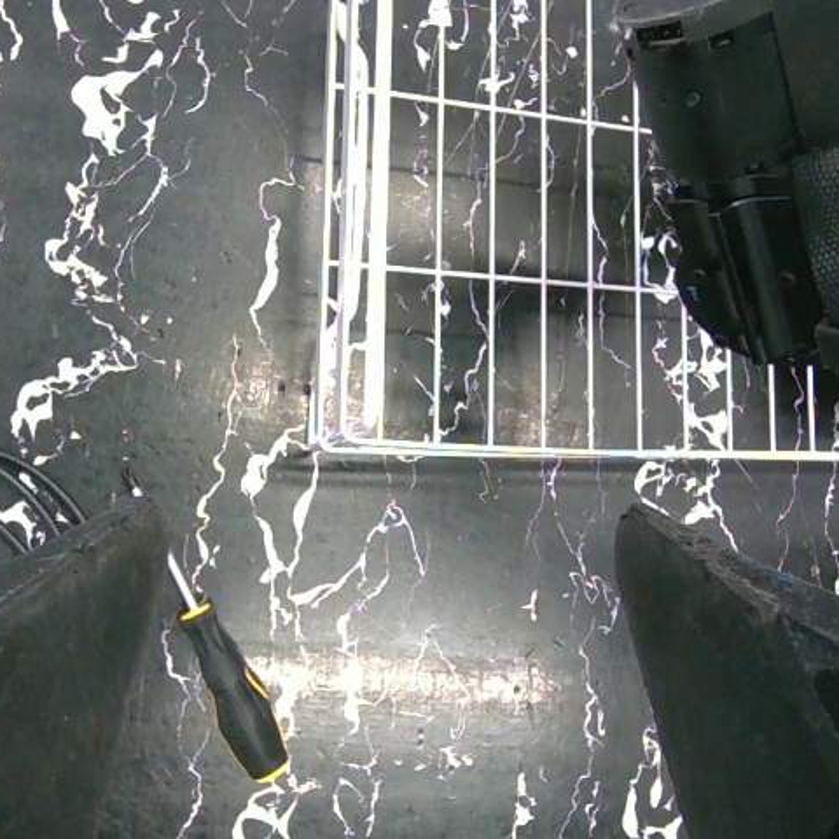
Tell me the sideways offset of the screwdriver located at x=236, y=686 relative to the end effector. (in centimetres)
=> 7.1 cm left.
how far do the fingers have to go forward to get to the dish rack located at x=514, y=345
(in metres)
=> About 0.214 m.
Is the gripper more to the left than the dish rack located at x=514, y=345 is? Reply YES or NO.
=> YES.
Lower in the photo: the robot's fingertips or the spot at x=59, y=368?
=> The robot's fingertips.
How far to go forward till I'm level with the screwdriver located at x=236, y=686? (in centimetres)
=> About 4.6 cm.
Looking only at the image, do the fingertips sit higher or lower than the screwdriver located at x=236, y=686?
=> Higher.
